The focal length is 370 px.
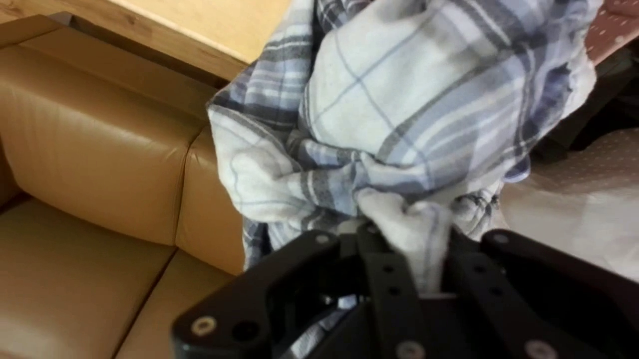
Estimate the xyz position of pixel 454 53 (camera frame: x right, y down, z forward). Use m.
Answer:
(0.047, -0.045, 0.130)

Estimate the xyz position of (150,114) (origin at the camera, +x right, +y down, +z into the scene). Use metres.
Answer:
(-0.454, -0.175, 0.970)

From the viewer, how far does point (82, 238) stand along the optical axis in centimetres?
117.1

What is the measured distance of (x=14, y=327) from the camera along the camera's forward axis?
0.991 metres

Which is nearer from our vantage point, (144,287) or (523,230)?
(523,230)

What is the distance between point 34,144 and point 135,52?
379 millimetres

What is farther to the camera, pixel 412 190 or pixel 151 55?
pixel 151 55

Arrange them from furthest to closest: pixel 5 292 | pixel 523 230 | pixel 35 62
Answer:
pixel 5 292 > pixel 35 62 > pixel 523 230

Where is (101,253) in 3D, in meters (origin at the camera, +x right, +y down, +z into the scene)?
(-0.704, 0.233, 1.169)

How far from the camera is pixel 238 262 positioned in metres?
1.214

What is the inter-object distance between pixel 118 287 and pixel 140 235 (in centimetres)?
17.1

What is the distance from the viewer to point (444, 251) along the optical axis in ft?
0.380

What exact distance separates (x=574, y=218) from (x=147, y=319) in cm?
113.8

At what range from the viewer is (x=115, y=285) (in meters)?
1.135

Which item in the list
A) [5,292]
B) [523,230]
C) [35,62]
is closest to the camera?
[523,230]

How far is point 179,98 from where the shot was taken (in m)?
1.047

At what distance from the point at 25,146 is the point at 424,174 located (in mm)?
1241

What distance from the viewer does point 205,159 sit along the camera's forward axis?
983 millimetres

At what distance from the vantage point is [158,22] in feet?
2.574

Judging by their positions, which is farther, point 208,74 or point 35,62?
point 208,74

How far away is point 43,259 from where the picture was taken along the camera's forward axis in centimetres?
109.5

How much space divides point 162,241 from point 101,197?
23.2cm

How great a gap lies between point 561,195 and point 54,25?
1.249 meters
